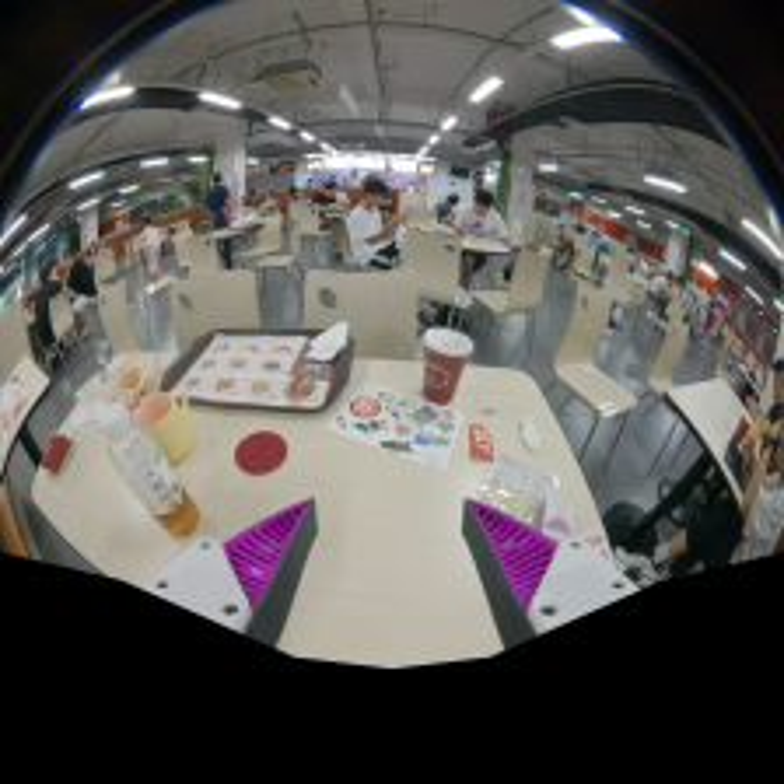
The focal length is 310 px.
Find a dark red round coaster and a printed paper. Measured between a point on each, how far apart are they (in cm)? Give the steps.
Dark red round coaster: at (264, 453), depth ≈ 45.2 cm
Printed paper: at (397, 421), depth ≈ 54.1 cm
Gap across the image ≈ 21.8 cm
Depth gap = 54.1 - 45.2 = 8.9 cm
Straight-line distance = sqrt(gap across the image^2 + depth gap^2) = sqrt(21.8^2 + 8.9^2) = 23.5 cm
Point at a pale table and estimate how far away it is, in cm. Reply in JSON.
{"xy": [369, 526], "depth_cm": 37.5}
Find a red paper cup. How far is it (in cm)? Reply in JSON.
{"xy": [446, 365], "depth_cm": 52.6}
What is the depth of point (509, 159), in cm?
464.9
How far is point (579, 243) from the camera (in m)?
4.79
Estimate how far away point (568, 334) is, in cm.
125.5
